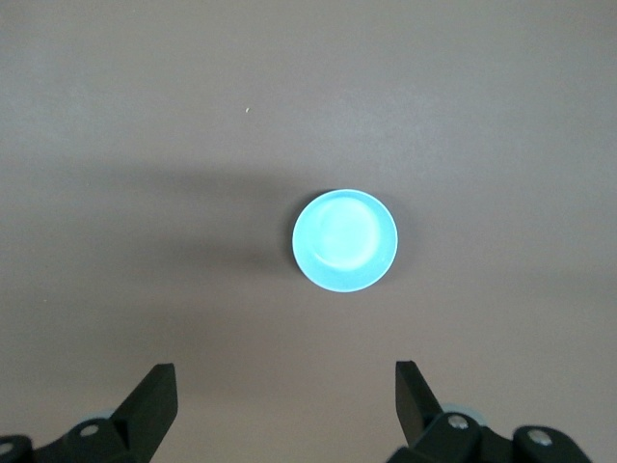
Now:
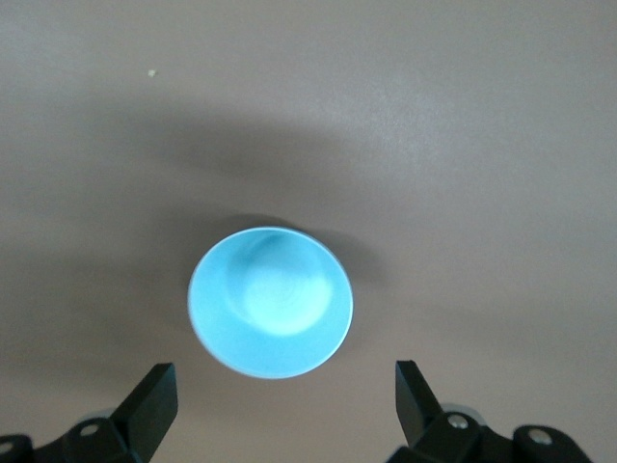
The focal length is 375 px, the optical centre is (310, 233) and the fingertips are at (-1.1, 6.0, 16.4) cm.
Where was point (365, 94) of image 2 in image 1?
[382, 101]
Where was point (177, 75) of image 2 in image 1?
[263, 109]
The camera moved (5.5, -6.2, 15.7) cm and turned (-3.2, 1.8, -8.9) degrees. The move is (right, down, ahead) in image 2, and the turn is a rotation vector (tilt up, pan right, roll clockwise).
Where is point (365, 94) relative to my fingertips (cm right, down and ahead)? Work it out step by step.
In image 1: (382, 101)
Lens distortion: small
Without the rotation = (382, 101) rotated by (3.2, -1.8, 8.9) degrees = (393, 90)
Parallax in x = 393 − 365 = 28 px
Pixels from centre = 393 − 310 = 83 px
Depth = (focal length × move right − pixels from centre × move ahead) ÷ parallax = (375 × 5.5 − 83 × 15.7) ÷ 28 = (2062.5 − 1303.1) ÷ 28 = 759.4 ÷ 28 = 27.1 cm
Right of the camera = (x − centre x) × depth ÷ focal length = (365 − 310) × 27.1 ÷ 375 = 4.0 cm
Down from the camera = (y − centre y) × depth ÷ focal length = (94 − 233) × 27.1 ÷ 375 = -10.0 cm
Offset = (right, down, depth) − fingertips = (4.0, -10.0, 27.1) − (-1.1, 6.0, 16.4) = (5.1, -16.0, 10.7) cm
Is that point where the fingertips would close? no
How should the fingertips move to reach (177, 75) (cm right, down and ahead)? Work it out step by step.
In image 1: (263, 109)
Lens distortion: small
Without the rotation = (263, 109) rotated by (3.2, -1.8, 8.9) degrees = (272, 78)
Parallax in x = 272 − 177 = 95 px
Pixels from centre = 272 − 310 = -38 px
Depth = (focal length × move right − pixels from centre × move ahead) ÷ parallax = (375 × 5.5 − (-38) × 15.7) ÷ 95 = (2062.5 − (-596.6)) ÷ 95 = 2659.1 ÷ 95 = 28.0 cm
Right of the camera ≈ -10.1 cm
Down from the camera ≈ -11.9 cm
Offset = (right, down, depth) − fingertips = (-10.1, -11.9, 28.0) − (-1.1, 6.0, 16.4) = (-9.0, -17.9, 11.6) cm
Is that point where the fingertips would close? no
